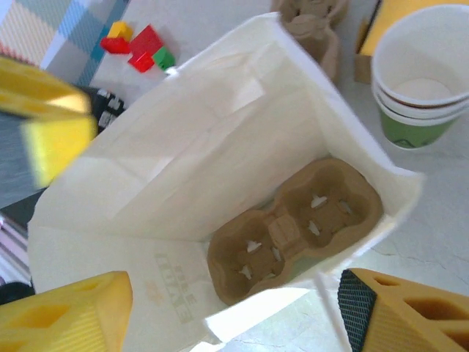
(1) If the robot grabbed at the view's centre and missed the takeout coffee at (421, 81), on which side of the takeout coffee at (421, 81) did that attempt land, right or left?
[A] right
[B] left
Solution: [B]
(2) If the robot turned its wrist camera as little as possible so that the takeout coffee at (421, 81) just slipped out of view, would it turn right or left?
[A] right
[B] left
Solution: [B]
